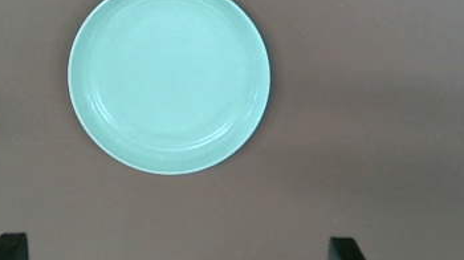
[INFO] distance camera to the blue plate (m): 0.524
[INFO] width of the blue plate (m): 0.198
